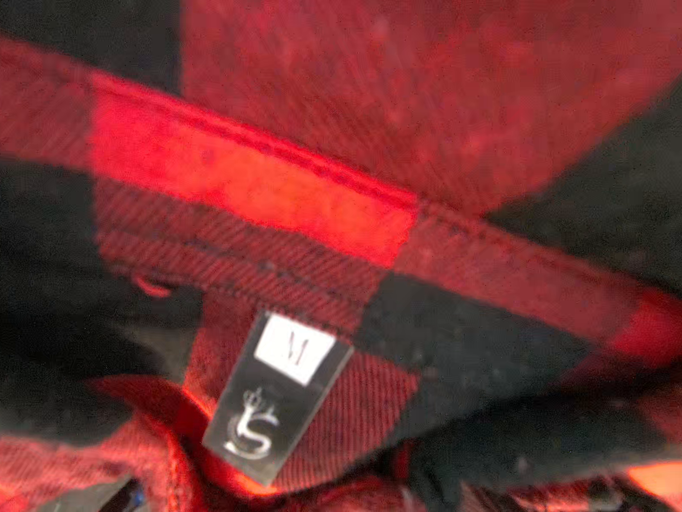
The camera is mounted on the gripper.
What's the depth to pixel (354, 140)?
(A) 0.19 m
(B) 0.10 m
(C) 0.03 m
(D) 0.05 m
D
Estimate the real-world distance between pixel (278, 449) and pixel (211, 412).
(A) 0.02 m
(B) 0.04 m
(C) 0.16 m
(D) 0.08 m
A
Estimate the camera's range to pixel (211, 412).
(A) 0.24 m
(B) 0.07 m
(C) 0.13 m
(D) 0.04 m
B
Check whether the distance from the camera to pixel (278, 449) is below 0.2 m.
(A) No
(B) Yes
B
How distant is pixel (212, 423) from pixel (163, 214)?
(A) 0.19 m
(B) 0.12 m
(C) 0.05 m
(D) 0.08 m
C
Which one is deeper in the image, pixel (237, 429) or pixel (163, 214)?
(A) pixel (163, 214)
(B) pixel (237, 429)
B
